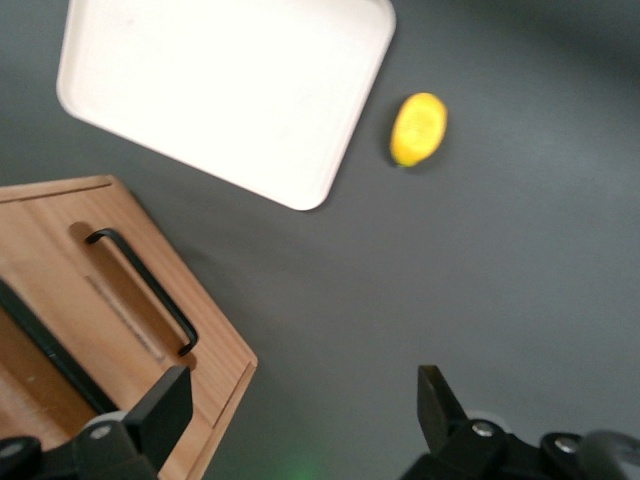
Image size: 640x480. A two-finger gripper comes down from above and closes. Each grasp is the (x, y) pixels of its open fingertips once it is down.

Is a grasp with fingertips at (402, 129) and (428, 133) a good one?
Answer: No

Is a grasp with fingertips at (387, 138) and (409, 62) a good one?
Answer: No

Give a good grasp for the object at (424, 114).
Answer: [[385, 125], [445, 138]]

